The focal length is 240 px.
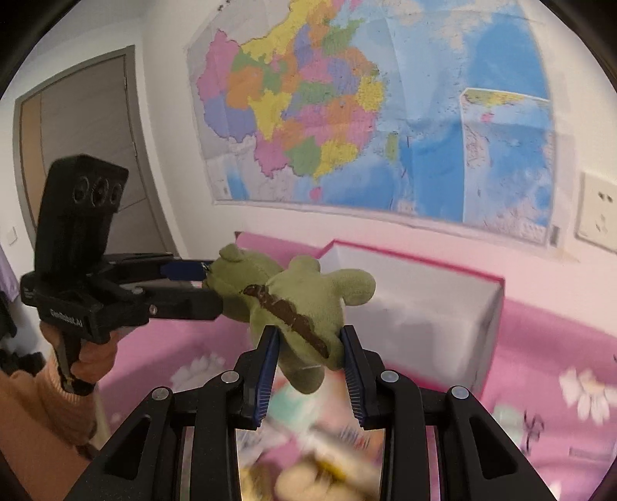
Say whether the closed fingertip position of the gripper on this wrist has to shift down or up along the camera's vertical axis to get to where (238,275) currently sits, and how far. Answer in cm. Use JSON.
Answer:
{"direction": "up", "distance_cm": 3.3}

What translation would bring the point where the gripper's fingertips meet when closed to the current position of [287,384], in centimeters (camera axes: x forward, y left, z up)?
(11.0, 2.5, -8.9)

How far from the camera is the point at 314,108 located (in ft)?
1.12

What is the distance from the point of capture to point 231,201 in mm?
685

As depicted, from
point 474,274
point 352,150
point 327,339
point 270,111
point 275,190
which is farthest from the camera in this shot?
point 275,190

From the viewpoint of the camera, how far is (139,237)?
1.13m

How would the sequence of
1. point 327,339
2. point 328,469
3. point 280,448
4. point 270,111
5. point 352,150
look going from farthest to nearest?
point 270,111, point 352,150, point 280,448, point 328,469, point 327,339

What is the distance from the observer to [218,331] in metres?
0.41

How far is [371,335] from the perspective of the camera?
0.34m

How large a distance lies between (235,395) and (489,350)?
0.799ft

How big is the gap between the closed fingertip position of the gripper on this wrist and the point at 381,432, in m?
0.14

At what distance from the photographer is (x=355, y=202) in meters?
0.39

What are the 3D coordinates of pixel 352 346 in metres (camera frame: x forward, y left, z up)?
(0.102, -0.019, -0.034)

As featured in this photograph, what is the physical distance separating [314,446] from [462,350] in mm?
233

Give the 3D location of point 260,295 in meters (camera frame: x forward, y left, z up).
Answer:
(0.142, 0.030, -0.015)

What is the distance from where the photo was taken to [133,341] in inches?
16.19

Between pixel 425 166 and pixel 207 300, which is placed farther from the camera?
pixel 425 166

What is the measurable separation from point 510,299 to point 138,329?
741 millimetres

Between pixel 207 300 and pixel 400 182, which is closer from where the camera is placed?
pixel 207 300

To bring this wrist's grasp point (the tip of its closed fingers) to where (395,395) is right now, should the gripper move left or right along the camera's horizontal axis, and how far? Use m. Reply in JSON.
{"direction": "right", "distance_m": 0.027}

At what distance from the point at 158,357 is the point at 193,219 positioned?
0.82 metres

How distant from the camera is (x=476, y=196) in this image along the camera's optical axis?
0.811 ft

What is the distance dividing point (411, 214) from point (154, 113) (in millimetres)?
1343

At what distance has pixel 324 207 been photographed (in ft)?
1.47

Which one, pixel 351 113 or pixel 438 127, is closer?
pixel 438 127

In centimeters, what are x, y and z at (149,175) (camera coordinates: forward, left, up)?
(108.1, 94.0, 55.0)

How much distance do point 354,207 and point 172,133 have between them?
0.93 m
